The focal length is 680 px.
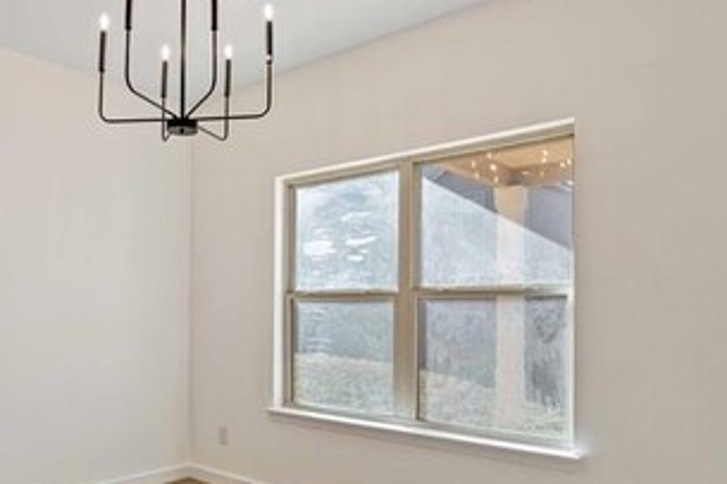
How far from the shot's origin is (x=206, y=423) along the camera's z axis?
175 inches

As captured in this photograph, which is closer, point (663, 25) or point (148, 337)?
point (663, 25)

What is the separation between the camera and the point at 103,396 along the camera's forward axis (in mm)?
3993

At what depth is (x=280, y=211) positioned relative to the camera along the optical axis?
4.27m

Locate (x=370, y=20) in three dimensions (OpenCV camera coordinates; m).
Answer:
(0.00, -1.09, 3.60)

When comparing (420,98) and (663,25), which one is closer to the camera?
(663,25)

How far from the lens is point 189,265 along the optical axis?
15.3 ft

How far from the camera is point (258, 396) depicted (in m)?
4.21

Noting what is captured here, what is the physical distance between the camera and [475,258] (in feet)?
11.6

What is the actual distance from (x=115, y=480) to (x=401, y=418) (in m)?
1.87

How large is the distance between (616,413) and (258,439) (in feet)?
7.02

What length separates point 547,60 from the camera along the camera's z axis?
10.8 ft

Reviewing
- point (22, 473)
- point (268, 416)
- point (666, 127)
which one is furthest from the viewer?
point (268, 416)

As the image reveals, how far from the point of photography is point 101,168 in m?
4.12

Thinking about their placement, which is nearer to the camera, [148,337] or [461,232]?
[461,232]

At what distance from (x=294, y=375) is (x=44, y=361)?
1.52 metres

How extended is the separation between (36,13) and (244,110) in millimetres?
1515

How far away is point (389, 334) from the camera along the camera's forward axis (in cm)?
383

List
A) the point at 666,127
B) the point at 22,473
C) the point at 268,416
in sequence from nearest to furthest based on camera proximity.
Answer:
1. the point at 666,127
2. the point at 22,473
3. the point at 268,416

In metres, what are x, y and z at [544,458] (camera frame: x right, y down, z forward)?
(0.78, 0.97, 3.08)

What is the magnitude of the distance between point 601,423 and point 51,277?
2.98m

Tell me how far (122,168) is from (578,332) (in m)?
2.85

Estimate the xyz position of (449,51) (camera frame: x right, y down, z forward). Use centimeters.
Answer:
(39, -92, 361)
